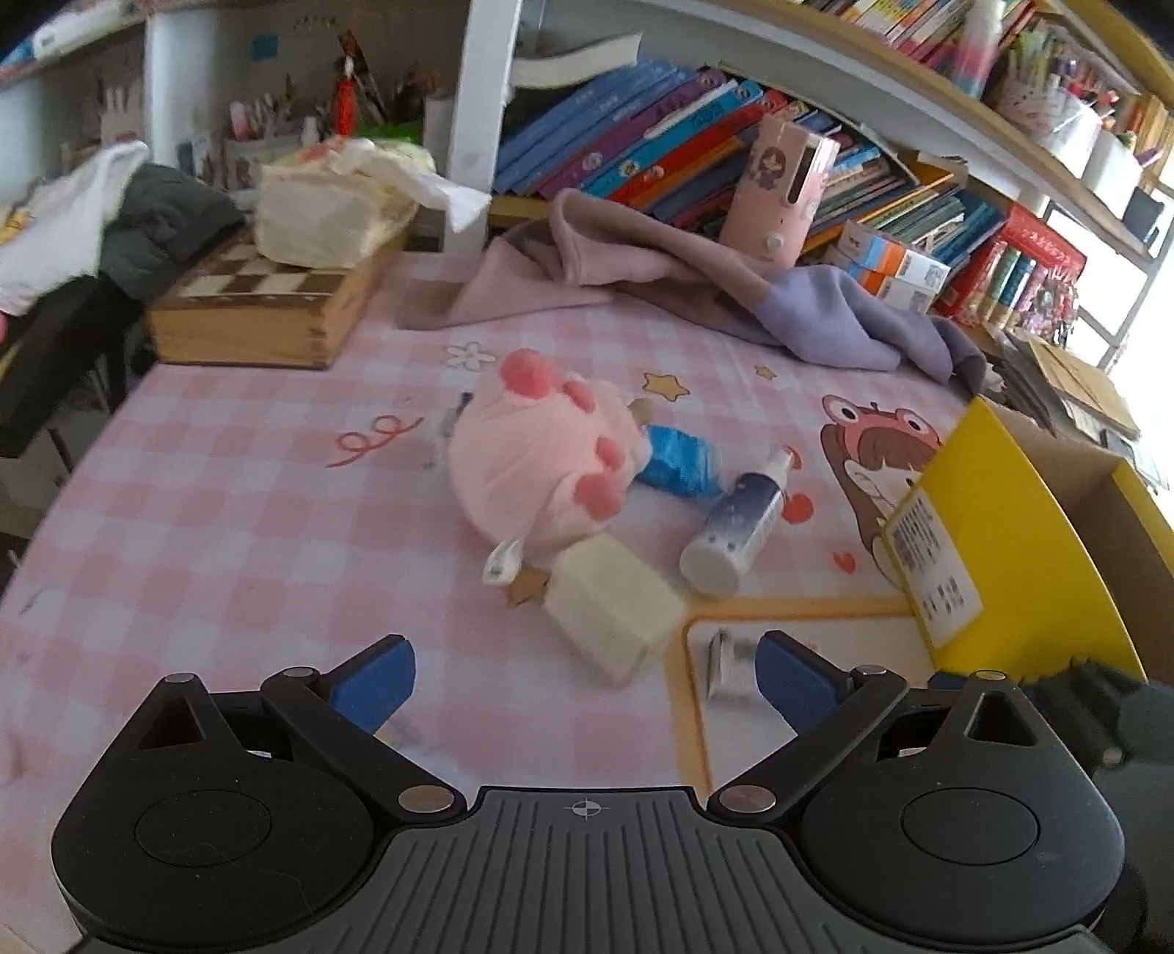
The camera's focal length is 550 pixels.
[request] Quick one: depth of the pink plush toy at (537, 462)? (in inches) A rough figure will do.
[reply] 9 inches
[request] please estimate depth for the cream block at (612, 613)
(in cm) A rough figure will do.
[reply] 21 centimeters
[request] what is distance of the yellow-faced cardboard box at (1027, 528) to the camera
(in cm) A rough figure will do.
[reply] 21 centimeters
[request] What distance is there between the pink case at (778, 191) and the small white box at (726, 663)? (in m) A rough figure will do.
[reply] 0.45 meters
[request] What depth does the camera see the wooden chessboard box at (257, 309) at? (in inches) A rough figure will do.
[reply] 12 inches
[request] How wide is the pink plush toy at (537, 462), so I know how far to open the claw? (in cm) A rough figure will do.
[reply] 8 centimeters
